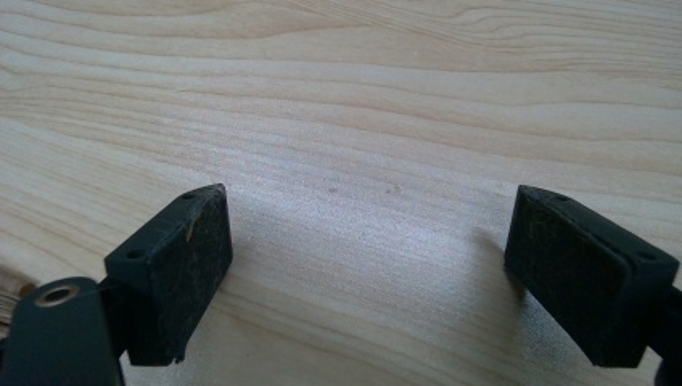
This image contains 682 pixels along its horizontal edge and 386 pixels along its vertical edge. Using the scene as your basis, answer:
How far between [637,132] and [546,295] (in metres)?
0.087

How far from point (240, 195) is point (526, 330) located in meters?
0.090

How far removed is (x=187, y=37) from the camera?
5.59 inches

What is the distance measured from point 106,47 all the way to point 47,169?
5.7 centimetres

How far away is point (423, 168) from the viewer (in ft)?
0.376

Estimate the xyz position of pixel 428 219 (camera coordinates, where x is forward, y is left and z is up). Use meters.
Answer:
(0.106, -0.027, -0.008)

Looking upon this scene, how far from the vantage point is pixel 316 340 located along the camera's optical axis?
9.1 cm

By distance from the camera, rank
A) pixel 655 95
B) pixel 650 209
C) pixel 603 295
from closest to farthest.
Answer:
pixel 603 295
pixel 650 209
pixel 655 95

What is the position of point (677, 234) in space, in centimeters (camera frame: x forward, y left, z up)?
(10.5, -10.2, -1.3)

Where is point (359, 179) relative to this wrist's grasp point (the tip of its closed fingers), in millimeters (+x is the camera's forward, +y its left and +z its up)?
(0, 3, 11)

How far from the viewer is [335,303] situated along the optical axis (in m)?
0.095

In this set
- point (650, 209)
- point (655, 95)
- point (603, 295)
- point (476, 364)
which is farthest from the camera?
point (655, 95)

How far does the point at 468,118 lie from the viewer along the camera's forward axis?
4.89 inches

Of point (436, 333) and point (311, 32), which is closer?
point (436, 333)

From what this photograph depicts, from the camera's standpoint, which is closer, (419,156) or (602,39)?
(419,156)

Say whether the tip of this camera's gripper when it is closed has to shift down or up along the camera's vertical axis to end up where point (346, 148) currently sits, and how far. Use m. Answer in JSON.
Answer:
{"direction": "up", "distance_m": 0.021}

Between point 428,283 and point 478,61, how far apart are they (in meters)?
0.092

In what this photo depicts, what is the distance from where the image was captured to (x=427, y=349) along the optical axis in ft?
0.294

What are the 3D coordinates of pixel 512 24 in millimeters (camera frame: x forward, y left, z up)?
(148, -73, 71)

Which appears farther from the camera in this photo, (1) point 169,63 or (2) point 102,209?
(1) point 169,63

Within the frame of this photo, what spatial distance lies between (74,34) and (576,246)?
0.617 ft

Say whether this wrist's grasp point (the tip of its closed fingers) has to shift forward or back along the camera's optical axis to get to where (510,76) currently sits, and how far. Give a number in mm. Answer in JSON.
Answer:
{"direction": "forward", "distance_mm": 21}

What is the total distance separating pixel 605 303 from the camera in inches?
2.42

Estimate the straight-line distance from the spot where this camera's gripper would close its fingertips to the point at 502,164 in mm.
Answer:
48

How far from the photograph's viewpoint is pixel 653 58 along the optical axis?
0.139 m

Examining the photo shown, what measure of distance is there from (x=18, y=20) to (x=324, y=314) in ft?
0.575

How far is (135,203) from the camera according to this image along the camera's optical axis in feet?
0.353
